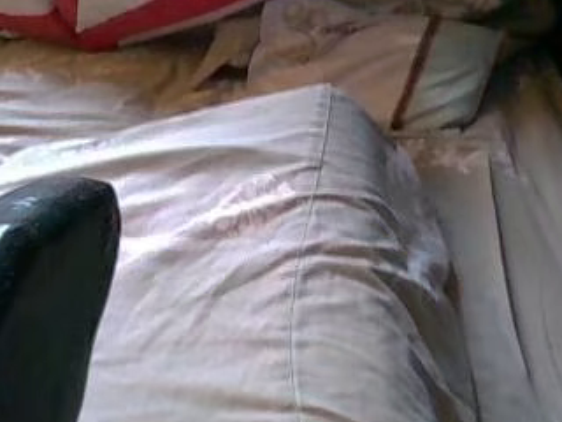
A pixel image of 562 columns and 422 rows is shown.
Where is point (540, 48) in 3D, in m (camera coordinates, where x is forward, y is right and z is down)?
(0.860, 0.325, -0.204)

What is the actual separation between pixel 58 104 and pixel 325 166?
49.7 centimetres

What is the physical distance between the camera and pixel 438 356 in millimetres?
439

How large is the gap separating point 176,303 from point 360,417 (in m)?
0.140

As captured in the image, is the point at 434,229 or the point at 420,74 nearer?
the point at 434,229

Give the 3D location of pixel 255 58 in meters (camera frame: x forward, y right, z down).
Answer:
(0.851, -0.030, -0.181)

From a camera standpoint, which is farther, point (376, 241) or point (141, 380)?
point (376, 241)

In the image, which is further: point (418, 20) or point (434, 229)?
point (418, 20)

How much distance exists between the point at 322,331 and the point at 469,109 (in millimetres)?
449

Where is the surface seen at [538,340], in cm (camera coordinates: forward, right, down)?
(52.3, 19.4, 9.8)

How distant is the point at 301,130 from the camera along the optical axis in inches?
22.20

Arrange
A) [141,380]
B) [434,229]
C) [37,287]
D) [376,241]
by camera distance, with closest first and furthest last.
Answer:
1. [37,287]
2. [141,380]
3. [376,241]
4. [434,229]

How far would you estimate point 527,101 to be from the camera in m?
0.789

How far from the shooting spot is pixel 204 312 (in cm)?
42.2

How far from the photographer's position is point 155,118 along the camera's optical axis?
85.2 cm

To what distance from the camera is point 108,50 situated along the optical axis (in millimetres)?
997

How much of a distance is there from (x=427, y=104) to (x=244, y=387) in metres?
0.483

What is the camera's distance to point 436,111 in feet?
2.500

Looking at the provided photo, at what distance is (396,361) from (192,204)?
20.0cm

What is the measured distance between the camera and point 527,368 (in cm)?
50.3

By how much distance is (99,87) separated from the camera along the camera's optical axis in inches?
36.45

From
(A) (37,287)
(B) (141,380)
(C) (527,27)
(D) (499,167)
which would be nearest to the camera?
(A) (37,287)

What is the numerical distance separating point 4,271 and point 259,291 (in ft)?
1.170
